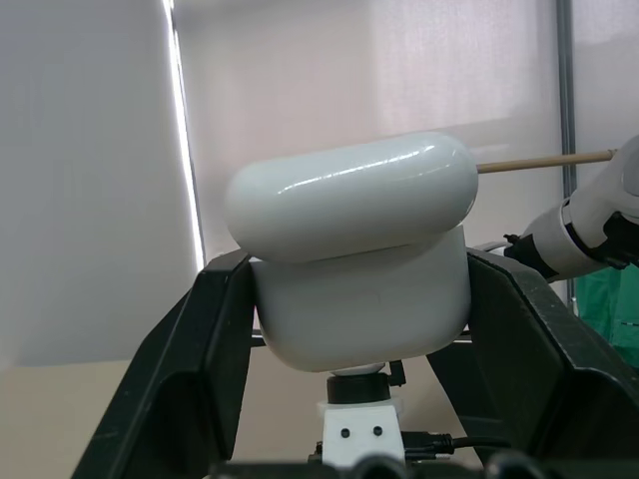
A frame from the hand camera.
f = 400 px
distance camera point (329, 410)
Answer in a sentence.
Answer:
The camera sees point (329, 410) at a depth of 0.302 m.
Is the camera closer to point (526, 437) than to point (468, 255)?
Answer:
Yes
camera to point (566, 211) distance pls
Answer in a sentence.
Answer:
From the viewpoint of this photo, point (566, 211) is 0.310 m away.
Of point (236, 413) and point (440, 74), which sits deeper in the scene? Answer in a sentence.
Answer:
Out of point (236, 413) and point (440, 74), the one further from the camera is point (440, 74).
Checking: how far is point (330, 355) from my camera right now? Answer in a sentence.
Answer:
In camera coordinates, point (330, 355) has a depth of 0.092 m.
How distant is point (440, 74) from point (330, 355)? Answer in a sentence.
Answer:
Point (330, 355) and point (440, 74) are 1.109 m apart.
If you stretched a string from point (566, 211) straight to point (468, 255), how long would it be? Tell me briefly.
Answer:
Straight-line distance, point (566, 211) to point (468, 255): 0.269 m.
Find the real distance, not the image one, between point (526, 437) and point (329, 410). Answer in a sentence.
Answer:
As the crow flies, point (526, 437) to point (329, 410) is 0.255 m.
